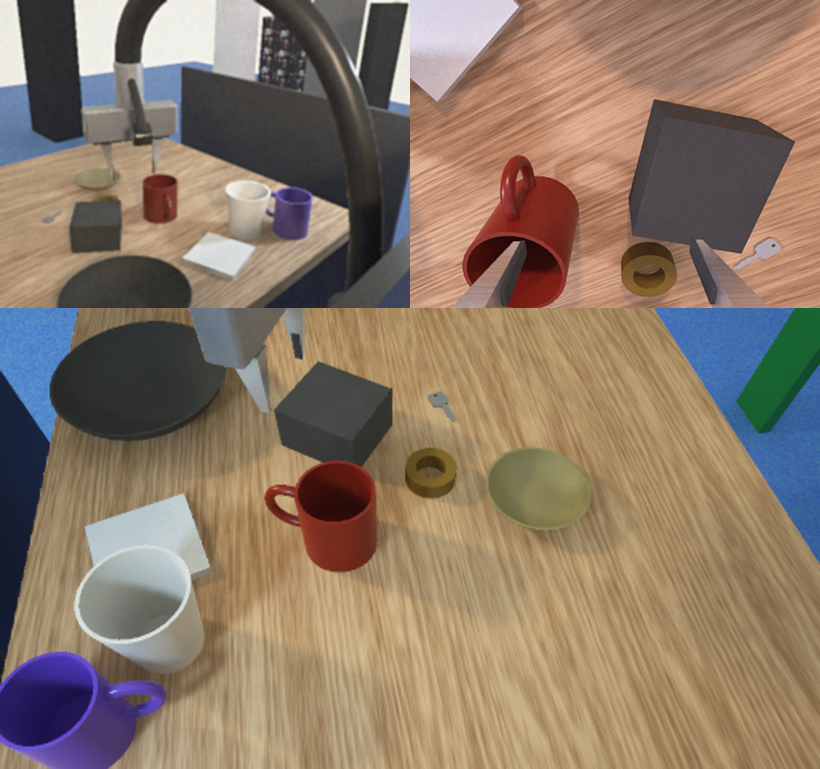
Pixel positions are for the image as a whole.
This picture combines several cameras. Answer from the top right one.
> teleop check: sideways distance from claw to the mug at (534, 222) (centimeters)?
left 5.1
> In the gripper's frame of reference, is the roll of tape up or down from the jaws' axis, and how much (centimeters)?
down 14.8
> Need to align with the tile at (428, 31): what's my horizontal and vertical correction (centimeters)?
left 12.8, then up 9.0
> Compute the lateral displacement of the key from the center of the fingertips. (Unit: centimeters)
right 15.5
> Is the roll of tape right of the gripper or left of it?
right
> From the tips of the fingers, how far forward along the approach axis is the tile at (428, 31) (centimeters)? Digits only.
12.2
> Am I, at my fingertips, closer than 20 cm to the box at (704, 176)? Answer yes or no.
Yes.
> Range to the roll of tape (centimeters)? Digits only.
29.2
